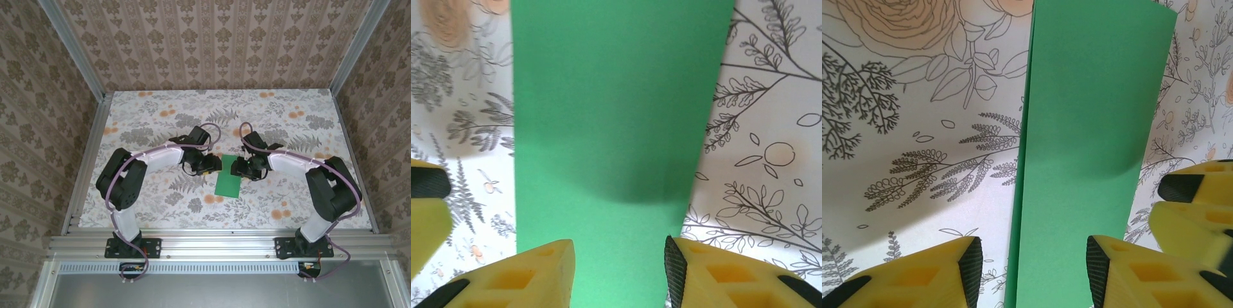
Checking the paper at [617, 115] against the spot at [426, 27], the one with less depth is the paper at [617, 115].
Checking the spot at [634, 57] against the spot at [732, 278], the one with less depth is the spot at [732, 278].
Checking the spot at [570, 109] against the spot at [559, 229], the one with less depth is the spot at [570, 109].
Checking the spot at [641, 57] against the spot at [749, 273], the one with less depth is the spot at [749, 273].
